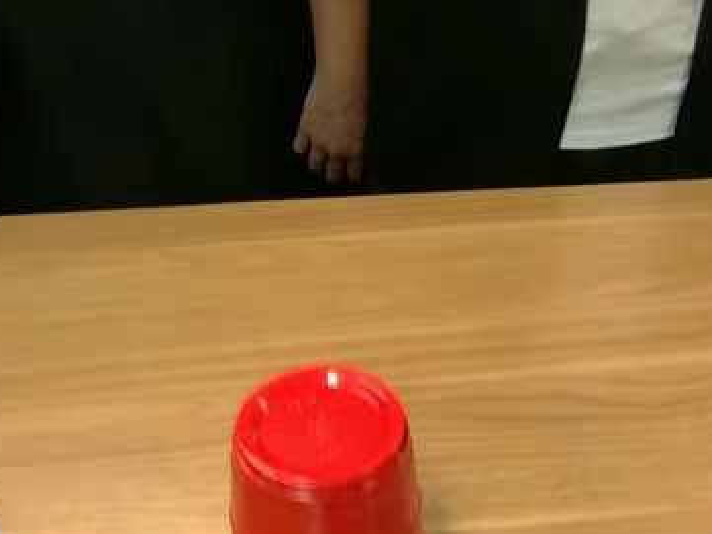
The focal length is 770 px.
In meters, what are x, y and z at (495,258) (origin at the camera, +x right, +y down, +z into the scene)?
(0.104, -0.007, 0.575)

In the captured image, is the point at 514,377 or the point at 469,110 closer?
the point at 514,377

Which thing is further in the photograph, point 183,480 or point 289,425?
point 183,480

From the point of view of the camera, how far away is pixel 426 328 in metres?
0.504

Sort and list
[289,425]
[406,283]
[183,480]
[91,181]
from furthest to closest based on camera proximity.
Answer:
[91,181], [406,283], [183,480], [289,425]

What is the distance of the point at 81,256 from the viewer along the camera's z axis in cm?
59.0

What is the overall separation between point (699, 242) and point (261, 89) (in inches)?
16.20

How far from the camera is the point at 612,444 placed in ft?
1.355

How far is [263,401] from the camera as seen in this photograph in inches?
11.14

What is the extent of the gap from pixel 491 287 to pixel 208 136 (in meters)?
0.348

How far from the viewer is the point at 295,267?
0.570m

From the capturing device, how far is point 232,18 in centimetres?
70.3

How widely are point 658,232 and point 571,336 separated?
161 mm

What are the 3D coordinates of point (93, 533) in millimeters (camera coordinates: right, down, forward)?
(-128, 130, 371)

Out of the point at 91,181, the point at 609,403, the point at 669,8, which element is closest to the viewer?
the point at 609,403

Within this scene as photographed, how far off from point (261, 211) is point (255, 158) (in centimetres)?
13.9

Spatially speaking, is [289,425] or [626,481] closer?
[289,425]

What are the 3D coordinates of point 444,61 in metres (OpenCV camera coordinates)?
(0.078, -0.182, 0.685)

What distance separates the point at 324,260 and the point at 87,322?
175 millimetres

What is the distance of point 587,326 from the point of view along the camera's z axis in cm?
50.2

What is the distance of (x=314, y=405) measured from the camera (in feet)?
0.926

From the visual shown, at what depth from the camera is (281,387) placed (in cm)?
29.0

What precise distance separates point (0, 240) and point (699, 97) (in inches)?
24.70
